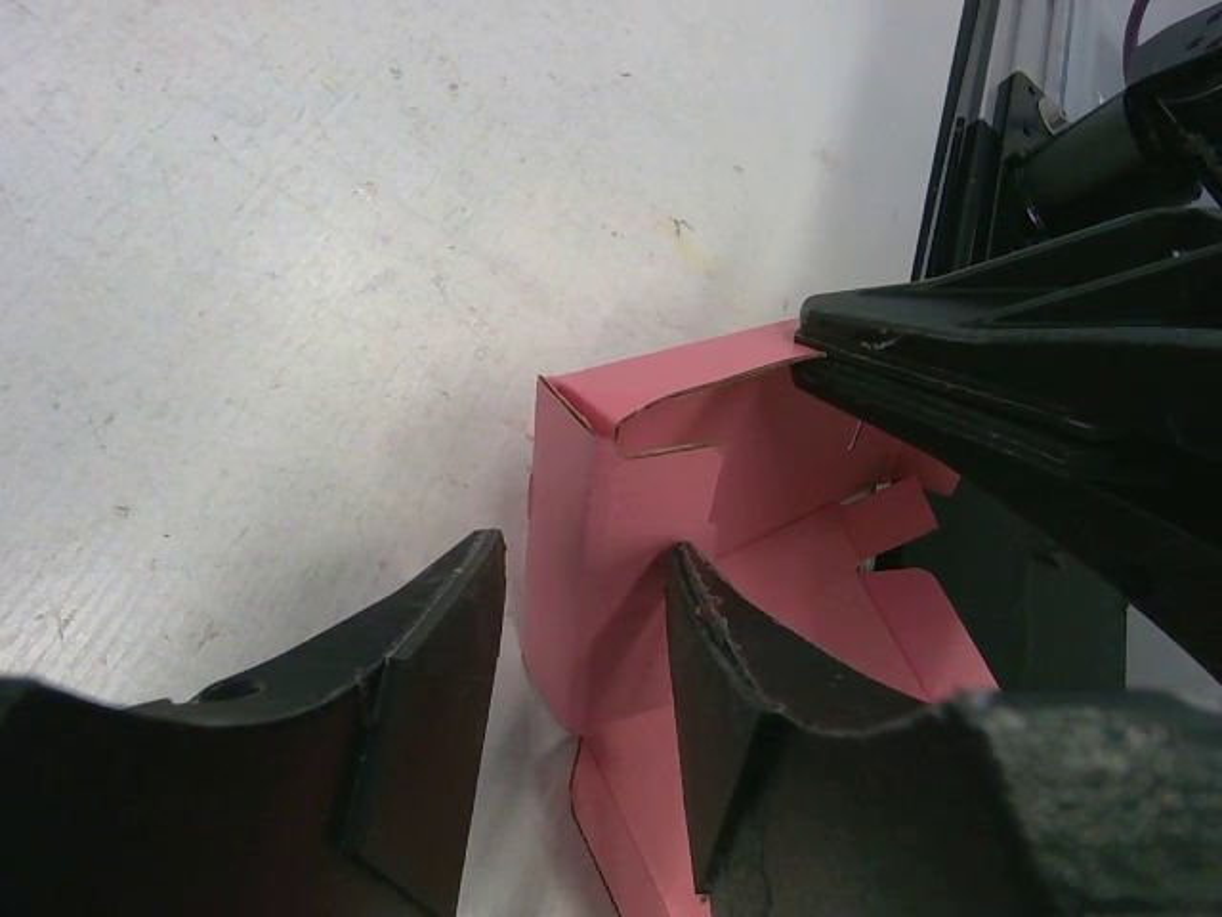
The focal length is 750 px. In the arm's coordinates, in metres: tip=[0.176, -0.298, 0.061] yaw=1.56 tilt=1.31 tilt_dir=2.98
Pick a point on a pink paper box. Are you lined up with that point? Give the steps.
Pink paper box: at (774, 520)
Going straight down, the gripper lands at: (581, 553)
Error right in the image ~ 0.077 m
Error up in the image ~ 0.029 m
Image right, in the arm's axes = (cos(yaw), sin(yaw)) = (cos(1.56), sin(1.56)) = (0.011, 1.000)
Image up, in the arm's axes = (-sin(yaw), cos(yaw)) = (-1.000, 0.011)
Move = error right * image right + error up * image up = 0.077 * (0.011, 1.000) + 0.029 * (-1.000, 0.011) = (-0.028, 0.077) m
New position = tip + move = (0.176, -0.298) + (-0.028, 0.077) = (0.148, -0.221) m
Distance to move = sqrt((-0.028)**2 + 0.077**2) = 0.082 m
Lined up (within 0.02 m)? 0.082 >= 0.02, so no
